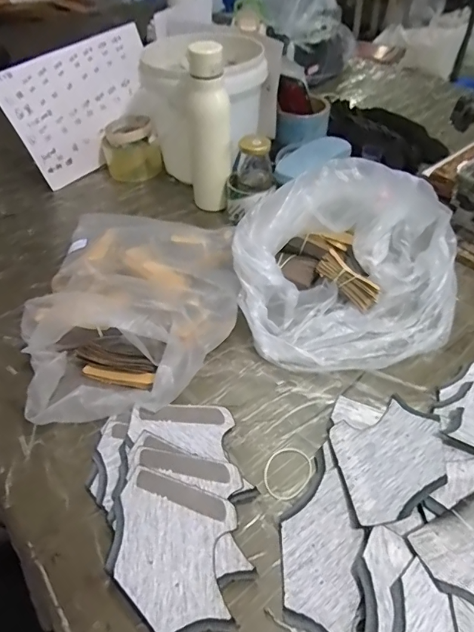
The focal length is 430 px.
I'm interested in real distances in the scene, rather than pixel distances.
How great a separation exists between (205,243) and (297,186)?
154 mm

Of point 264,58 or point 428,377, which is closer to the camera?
point 428,377

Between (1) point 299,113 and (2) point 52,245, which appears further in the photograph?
(1) point 299,113

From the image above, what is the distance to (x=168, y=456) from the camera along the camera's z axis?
41.8 cm

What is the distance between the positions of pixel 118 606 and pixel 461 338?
463mm

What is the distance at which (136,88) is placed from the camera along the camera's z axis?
2.794 ft

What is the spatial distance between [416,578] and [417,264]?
1.217ft

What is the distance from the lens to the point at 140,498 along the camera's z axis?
0.390m

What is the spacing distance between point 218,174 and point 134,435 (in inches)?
17.17

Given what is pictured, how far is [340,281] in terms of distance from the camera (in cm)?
56.9

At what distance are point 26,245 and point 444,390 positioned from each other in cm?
62.4

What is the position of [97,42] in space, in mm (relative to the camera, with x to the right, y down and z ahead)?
(-261, -511, 806)

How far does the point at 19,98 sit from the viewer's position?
0.734 m

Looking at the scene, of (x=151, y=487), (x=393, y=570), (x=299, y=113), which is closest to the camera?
(x=393, y=570)

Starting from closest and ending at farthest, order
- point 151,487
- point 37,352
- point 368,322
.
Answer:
1. point 151,487
2. point 37,352
3. point 368,322

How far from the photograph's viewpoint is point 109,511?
0.386 metres

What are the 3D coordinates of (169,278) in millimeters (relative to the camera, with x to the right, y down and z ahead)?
(-83, -47, 530)

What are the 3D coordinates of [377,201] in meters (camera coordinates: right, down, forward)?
(0.175, -0.143, 0.535)

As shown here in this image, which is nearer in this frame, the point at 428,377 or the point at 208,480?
the point at 208,480

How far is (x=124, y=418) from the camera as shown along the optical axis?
1.512ft

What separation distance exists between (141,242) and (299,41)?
70.1cm

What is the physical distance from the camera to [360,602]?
33.7 centimetres

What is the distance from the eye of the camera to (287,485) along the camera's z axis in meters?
0.411
